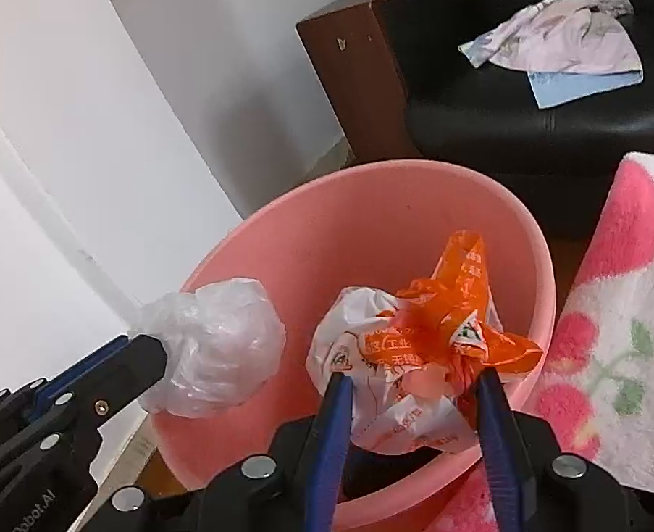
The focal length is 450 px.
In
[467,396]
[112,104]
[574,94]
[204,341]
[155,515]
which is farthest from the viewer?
[112,104]

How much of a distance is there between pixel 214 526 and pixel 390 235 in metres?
0.249

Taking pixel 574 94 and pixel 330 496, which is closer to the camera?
pixel 330 496

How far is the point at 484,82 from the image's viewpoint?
0.686m

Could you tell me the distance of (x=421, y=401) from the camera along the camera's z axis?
0.112 m

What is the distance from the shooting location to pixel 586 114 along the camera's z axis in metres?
0.544

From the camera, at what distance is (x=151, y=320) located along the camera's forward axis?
0.170m

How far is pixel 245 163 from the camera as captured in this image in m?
1.185

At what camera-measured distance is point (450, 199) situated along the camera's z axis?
9.86 inches

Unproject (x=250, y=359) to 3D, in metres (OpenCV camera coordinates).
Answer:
(-0.031, 0.036, 0.174)

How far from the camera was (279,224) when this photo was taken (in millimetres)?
312

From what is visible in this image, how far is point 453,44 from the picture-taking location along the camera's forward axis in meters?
0.839

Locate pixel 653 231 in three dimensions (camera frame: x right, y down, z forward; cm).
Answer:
(16.6, -1.9, 18.5)

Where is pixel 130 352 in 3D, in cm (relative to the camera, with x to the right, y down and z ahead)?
(-7.6, 3.2, 15.6)

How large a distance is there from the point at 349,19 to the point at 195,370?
0.720m

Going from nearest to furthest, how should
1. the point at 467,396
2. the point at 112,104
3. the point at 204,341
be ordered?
the point at 467,396 → the point at 204,341 → the point at 112,104

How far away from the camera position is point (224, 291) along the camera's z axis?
177 millimetres

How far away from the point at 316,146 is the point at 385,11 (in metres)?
0.682

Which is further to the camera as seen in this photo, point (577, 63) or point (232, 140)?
point (232, 140)

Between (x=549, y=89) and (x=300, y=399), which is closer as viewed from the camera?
(x=300, y=399)

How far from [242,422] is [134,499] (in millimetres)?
211

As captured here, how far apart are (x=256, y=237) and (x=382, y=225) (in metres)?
0.088

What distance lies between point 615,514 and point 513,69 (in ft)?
2.516
